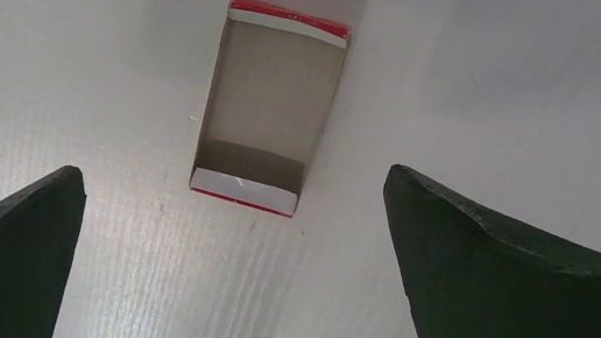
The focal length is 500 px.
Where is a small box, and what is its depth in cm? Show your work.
Position in the image: (284, 47)
Opposite edges: (241, 203), (293, 10)
Apparent size = √((293 − 241)² + (203 − 10)²) = 200 px
True size ≈ 6.8 cm
Distance from the camera = focal length × true size / apparent size = 500 × 6.8 / 200 = 17.0 cm
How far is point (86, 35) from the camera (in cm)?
16.8
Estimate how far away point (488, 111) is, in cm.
16.1
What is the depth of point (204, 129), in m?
0.17
